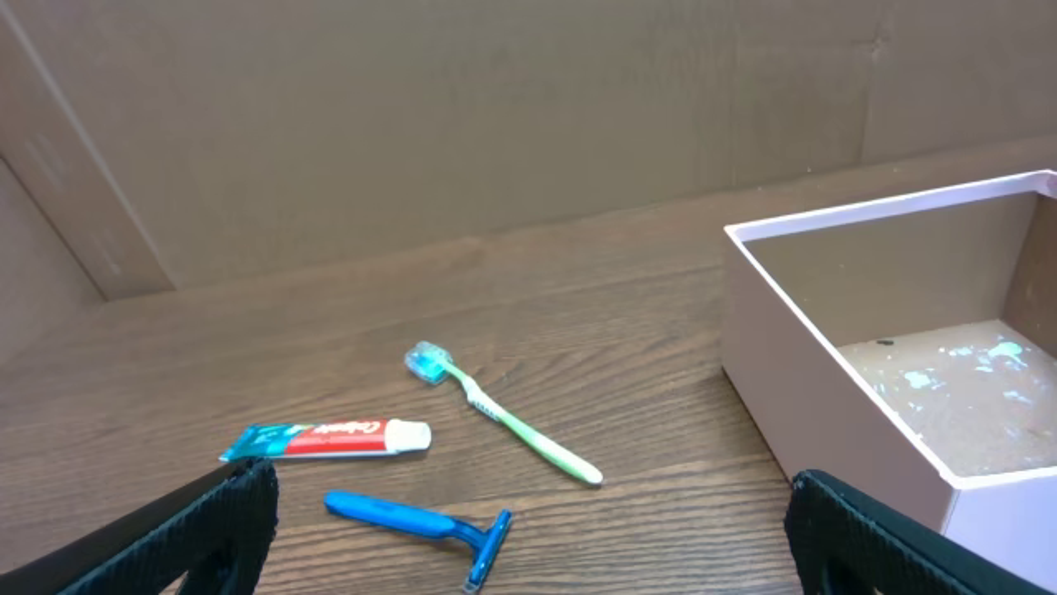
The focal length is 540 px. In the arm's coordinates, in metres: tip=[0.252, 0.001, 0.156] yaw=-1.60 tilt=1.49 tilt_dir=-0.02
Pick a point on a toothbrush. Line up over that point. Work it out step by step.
Toothbrush: pixel (502, 418)
Where the gripper would land: below the image
Error right in the image ≈ -0.043 m
Error up in the image ≈ 0.195 m
Image right, in the arm's axes = (cos(yaw), sin(yaw)) = (cos(-1.60), sin(-1.60)) = (-0.029, -1.000)
Image up, in the arm's axes = (-sin(yaw), cos(yaw)) = (1.000, -0.029)
Move = error right × image right + error up × image up = -0.043 × (-0.029, -1.000) + 0.195 × (1.000, -0.029) = (0.196, 0.037) m
New position = tip + move = (0.252, 0.001) + (0.196, 0.037) = (0.448, 0.038) m
Distance to move = √(0.196² + 0.037²) = 0.199 m
Lined up already (within 0.02 m)? 0.199 ≥ 0.02, so no
